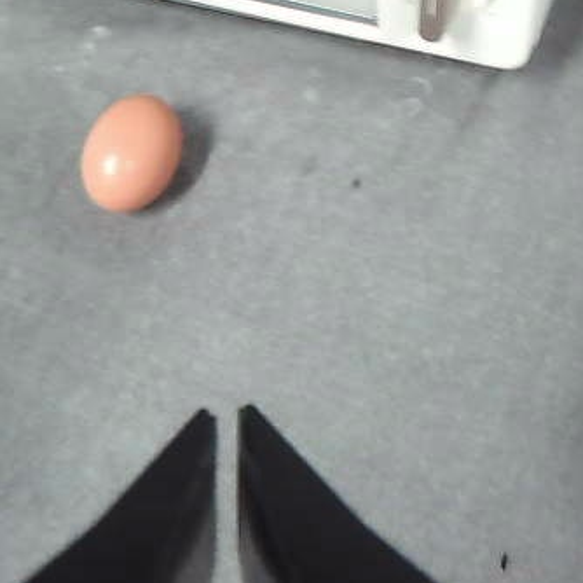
Considering only horizontal position, should the egg be moved right or left to be centred in the frame? Right
Is the egg too wide to go between the gripper's fingers at their full opening of 2.4 centimetres? Yes
